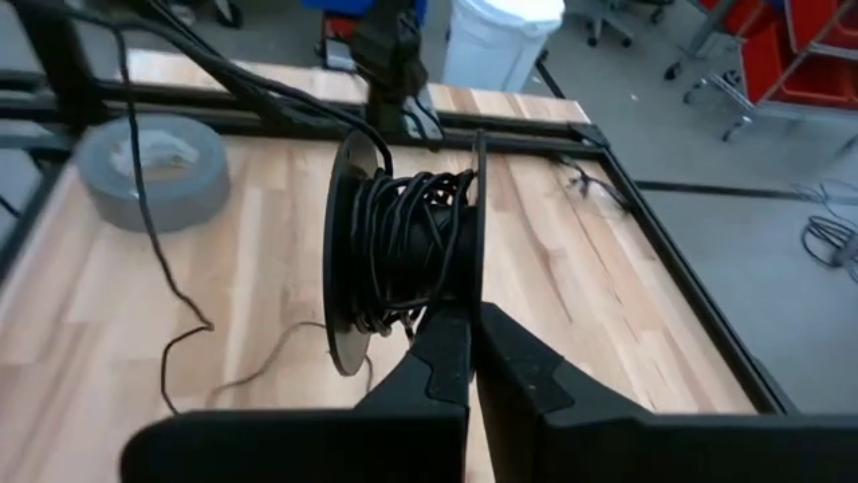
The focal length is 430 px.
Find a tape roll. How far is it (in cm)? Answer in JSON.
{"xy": [182, 152], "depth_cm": 47.9}
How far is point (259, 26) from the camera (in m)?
2.233
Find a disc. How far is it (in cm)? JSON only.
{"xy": [355, 161], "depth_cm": 13.5}
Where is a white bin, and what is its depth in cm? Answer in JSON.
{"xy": [502, 28], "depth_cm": 157.5}
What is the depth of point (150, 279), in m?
0.407
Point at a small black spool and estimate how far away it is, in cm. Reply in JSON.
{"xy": [404, 262], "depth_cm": 12.4}
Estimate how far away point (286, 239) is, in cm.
47.3
